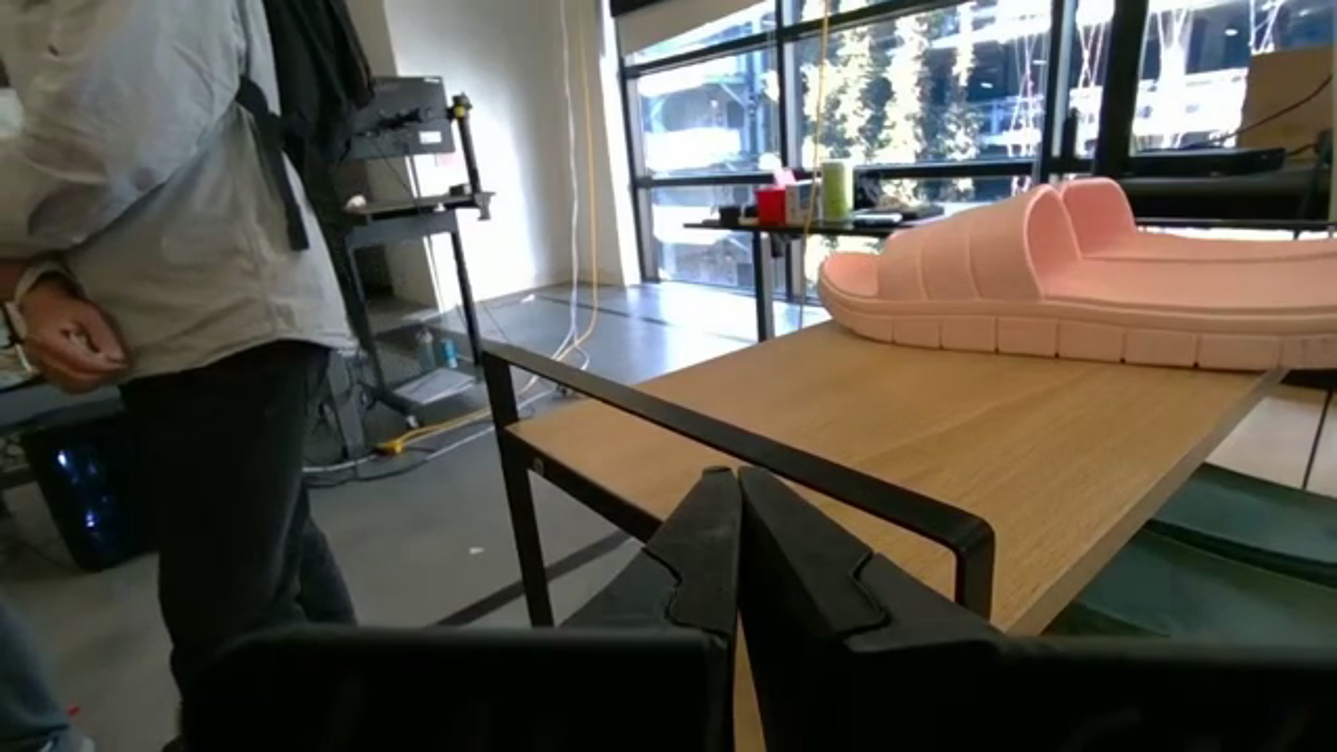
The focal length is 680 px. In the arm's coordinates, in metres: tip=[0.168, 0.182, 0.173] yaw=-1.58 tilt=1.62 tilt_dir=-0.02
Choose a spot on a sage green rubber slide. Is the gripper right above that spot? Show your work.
Sage green rubber slide: pixel (1256, 521)
Where the gripper would land: (748, 737)
Error right in the picture: about 0.300 m
Error up in the picture: about 0.231 m
Picture right, in the arm's axes = (cos(yaw), sin(yaw)) = (cos(-1.58), sin(-1.58)) = (-0.009, -1.000)
Picture up, in the arm's axes = (-sin(yaw), cos(yaw)) = (1.000, -0.009)
Move = error right * picture right + error up * picture up = 0.300 * (-0.009, -1.000) + 0.231 * (1.000, -0.009) = (0.228, -0.302) m
New position = tip + move = (0.168, 0.182) + (0.228, -0.302) = (0.396, -0.120) m
Length of the move = sqrt(0.228^2 + (-0.302)^2) = 0.378 m
Lined up (within 0.02 m)? 0.378 >= 0.02, so no
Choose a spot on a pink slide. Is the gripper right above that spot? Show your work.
Pink slide: pixel (1024, 278)
Where the gripper would land: (748, 737)
Error right in the picture: about 0.133 m
Error up in the picture: about 0.177 m
Picture right, in the arm's axes = (cos(yaw), sin(yaw)) = (cos(-1.58), sin(-1.58)) = (-0.009, -1.000)
Picture up, in the arm's axes = (-sin(yaw), cos(yaw)) = (1.000, -0.009)
Move = error right * picture right + error up * picture up = 0.133 * (-0.009, -1.000) + 0.177 * (1.000, -0.009) = (0.176, -0.135) m
New position = tip + move = (0.168, 0.182) + (0.176, -0.135) = (0.344, 0.047) m
Length of the move = sqrt(0.176^2 + (-0.135)^2) = 0.222 m
Lined up (within 0.02 m)? 0.222 >= 0.02, so no
